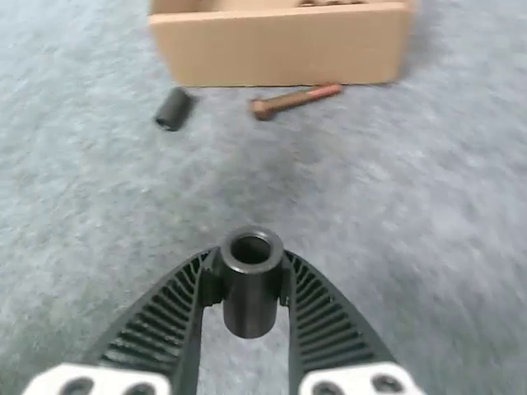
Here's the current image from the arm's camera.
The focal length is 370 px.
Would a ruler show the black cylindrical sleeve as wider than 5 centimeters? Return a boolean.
False
